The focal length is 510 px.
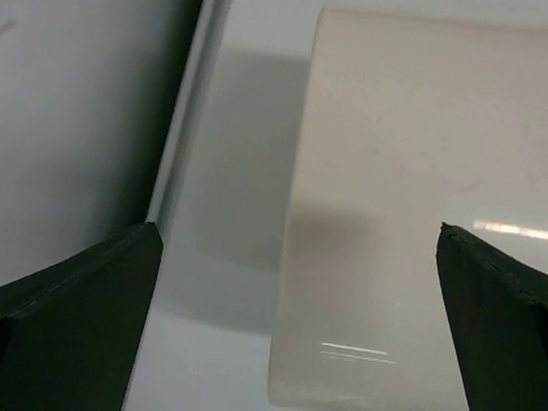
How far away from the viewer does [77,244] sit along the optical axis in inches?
19.78

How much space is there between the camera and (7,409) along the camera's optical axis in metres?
0.082

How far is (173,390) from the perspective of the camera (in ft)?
1.476

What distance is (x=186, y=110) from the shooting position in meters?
0.463

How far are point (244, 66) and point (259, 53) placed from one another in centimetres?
1.7

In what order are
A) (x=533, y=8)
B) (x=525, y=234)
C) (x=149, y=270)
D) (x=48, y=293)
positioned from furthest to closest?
(x=533, y=8)
(x=525, y=234)
(x=149, y=270)
(x=48, y=293)

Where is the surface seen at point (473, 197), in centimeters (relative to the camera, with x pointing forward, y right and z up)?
(18.0, 7.3, 0.3)

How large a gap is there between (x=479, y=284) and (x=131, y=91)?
1.386 feet

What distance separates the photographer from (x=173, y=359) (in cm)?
45.0

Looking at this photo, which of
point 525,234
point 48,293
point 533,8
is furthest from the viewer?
point 533,8

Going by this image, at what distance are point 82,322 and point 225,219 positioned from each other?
13.38 inches

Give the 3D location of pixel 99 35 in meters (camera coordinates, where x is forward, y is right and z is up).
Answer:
(0.431, -0.146, 0.143)

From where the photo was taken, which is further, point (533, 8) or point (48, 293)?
point (533, 8)

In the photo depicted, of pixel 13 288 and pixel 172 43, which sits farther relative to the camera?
pixel 172 43

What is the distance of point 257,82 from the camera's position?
0.443 metres

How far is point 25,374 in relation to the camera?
87 mm

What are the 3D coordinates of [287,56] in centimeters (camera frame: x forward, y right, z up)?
(44.1, 1.2, 13.1)

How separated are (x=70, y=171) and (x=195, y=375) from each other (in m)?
0.205

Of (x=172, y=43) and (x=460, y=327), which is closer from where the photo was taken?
(x=460, y=327)

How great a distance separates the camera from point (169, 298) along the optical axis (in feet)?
1.475

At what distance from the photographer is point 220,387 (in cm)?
44.7

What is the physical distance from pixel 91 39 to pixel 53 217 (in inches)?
6.00
